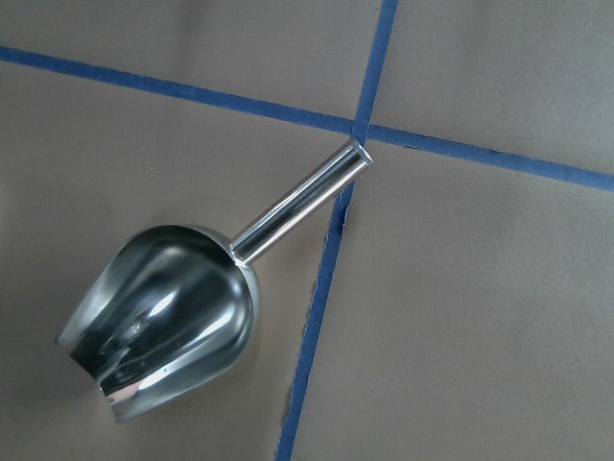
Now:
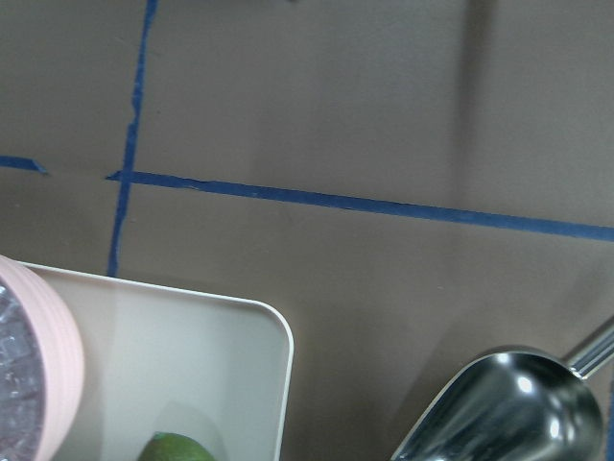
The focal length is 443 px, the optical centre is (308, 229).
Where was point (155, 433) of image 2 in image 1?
out of view
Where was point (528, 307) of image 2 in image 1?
[240, 196]
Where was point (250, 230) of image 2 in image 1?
out of view
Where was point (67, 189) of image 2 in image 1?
out of view
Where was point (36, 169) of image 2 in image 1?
out of view
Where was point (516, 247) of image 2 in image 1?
[236, 129]
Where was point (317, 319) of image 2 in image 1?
[18, 194]
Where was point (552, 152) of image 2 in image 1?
[285, 27]
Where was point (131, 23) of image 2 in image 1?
out of view
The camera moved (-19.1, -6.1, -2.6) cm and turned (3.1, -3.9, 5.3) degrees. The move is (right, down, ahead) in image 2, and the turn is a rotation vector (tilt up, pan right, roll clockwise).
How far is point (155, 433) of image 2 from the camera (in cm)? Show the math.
Match in image 1: out of view, so can't triangulate
Depth by eye ≈ 36.3 cm
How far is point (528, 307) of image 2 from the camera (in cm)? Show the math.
Match in image 1: (240, 196)
Lens distortion: small
Corrected for the turn = (240, 196) rotated by (-3.1, 3.9, -5.3) degrees = (269, 225)
Shift in x = 269 − 528 = -259 px
Pixels from centre = 269 − 308 = -39 px
Depth = (focal length × move right − pixels from centre × move ahead) / shift = (443 × (-19.1) − (-39) × (-2.6)) / (-259) = (-8461.3 − 101.4) / (-259) = -8562.7 / (-259) = 33.1 cm
